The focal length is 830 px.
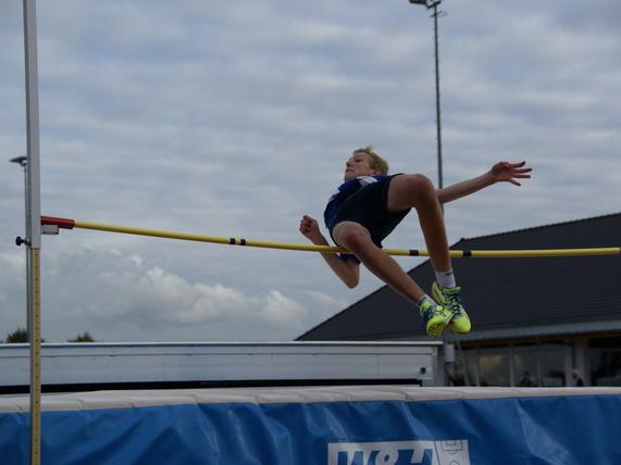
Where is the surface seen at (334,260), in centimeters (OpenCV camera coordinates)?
(17, 20, 597)

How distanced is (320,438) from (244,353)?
2360 millimetres

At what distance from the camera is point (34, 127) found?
3.58 metres

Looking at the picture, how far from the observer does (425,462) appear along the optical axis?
172 inches

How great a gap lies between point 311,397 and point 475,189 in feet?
6.73

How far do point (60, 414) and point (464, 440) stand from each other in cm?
216

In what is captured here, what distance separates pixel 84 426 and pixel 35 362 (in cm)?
38

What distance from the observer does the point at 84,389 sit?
5984 mm

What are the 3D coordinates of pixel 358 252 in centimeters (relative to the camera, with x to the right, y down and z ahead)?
(29, 12, 509)

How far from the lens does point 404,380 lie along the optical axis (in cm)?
718

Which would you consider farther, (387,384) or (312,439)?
(387,384)

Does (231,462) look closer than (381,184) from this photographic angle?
Yes

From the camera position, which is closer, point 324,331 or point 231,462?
point 231,462

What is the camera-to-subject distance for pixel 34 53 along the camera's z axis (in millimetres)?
3670

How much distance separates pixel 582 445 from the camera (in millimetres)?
4821

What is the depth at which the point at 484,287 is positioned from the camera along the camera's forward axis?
25677 mm

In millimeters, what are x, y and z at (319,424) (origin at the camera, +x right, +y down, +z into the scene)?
(44, 967, 4191)

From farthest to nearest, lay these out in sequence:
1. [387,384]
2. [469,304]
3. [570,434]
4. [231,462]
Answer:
[469,304] → [387,384] → [570,434] → [231,462]

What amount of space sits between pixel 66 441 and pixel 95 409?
0.61 feet

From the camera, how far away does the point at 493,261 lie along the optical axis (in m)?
27.0

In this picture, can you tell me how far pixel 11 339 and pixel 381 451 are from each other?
1108 inches

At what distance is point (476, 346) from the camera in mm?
23475

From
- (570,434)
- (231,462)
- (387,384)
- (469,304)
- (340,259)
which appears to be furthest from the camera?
(469,304)
